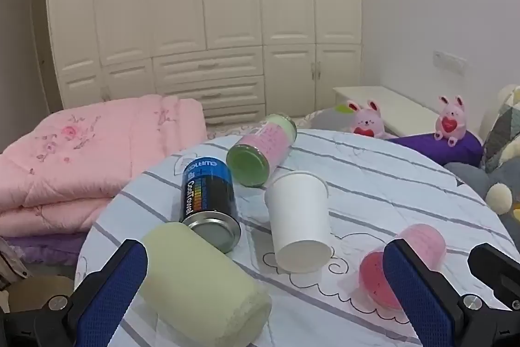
Q1. If things can only be pushed rightward in the camera's view, which of the pink cup at (427, 242) or the blue-black can at (208, 198) should be pushed to widen the gap between them?
A1. the pink cup

Q2. Was the camera aimed too far right to have the pink cup at (427, 242) centred?
A2. no

Q3. Swiping on a touchscreen showing this image from the blue-black can at (208, 198) straight over to the white paper cup at (296, 198), would the swipe go left or right?
A3. right

